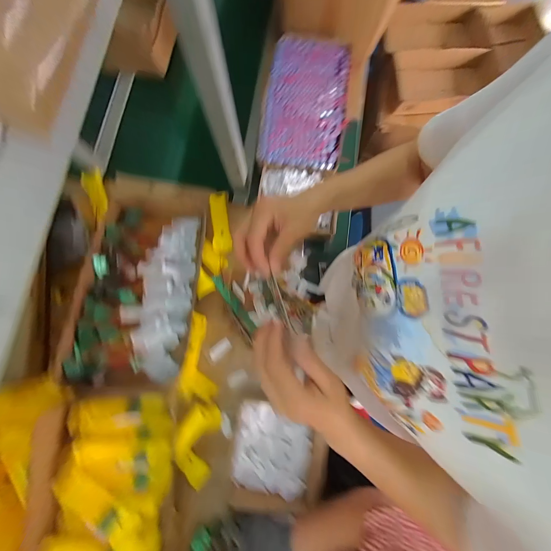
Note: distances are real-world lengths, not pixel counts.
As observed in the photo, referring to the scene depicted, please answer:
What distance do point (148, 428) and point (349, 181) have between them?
56.9cm

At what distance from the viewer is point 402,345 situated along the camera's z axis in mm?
216

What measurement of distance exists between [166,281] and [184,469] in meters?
0.434

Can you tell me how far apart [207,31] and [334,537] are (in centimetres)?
86.9

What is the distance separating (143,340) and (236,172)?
41.7 centimetres

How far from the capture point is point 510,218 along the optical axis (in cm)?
16.8

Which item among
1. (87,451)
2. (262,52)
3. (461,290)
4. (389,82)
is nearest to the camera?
(461,290)

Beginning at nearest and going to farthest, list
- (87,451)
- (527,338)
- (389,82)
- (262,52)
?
(527,338), (87,451), (262,52), (389,82)

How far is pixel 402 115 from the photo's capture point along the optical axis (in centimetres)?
93.3

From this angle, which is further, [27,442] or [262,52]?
[262,52]

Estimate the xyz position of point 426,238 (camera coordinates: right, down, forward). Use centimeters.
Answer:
(13.1, -3.2, 20.9)

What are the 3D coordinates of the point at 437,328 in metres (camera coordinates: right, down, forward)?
(0.133, 0.043, 0.199)

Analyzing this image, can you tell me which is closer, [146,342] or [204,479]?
[146,342]

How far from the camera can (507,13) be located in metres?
0.919

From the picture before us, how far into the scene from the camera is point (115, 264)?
54.2cm

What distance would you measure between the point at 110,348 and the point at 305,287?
45.0 centimetres

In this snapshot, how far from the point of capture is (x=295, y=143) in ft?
2.145

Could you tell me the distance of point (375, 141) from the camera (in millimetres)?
1061

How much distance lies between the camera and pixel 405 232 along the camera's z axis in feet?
0.742

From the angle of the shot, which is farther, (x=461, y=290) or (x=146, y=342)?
(x=146, y=342)

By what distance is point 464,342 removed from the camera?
0.182 meters

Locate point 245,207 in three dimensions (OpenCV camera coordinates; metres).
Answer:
(-0.088, -0.198, 0.703)

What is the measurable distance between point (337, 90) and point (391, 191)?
0.490 metres
